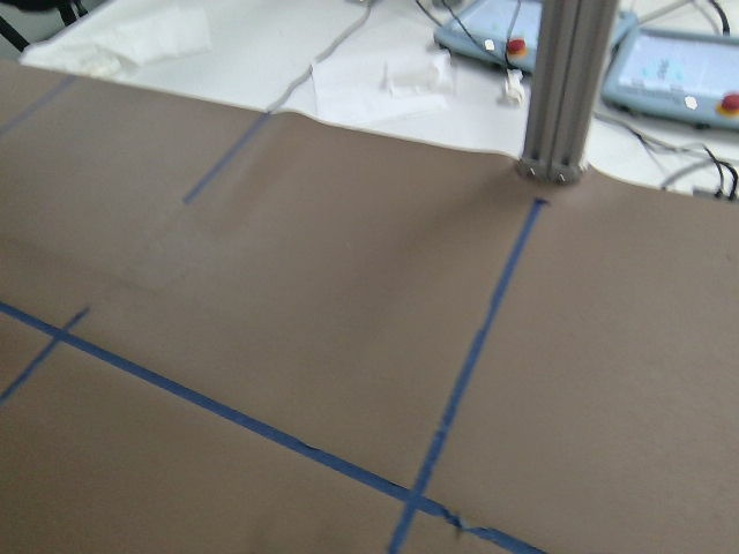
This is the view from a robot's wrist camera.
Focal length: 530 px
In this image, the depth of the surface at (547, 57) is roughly 0.451 metres.
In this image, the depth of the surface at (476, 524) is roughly 0.391 metres.
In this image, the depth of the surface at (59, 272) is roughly 0.538 metres.
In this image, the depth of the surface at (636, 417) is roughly 0.416 metres.
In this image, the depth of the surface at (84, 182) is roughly 0.595 metres.
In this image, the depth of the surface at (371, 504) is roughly 0.405 metres.
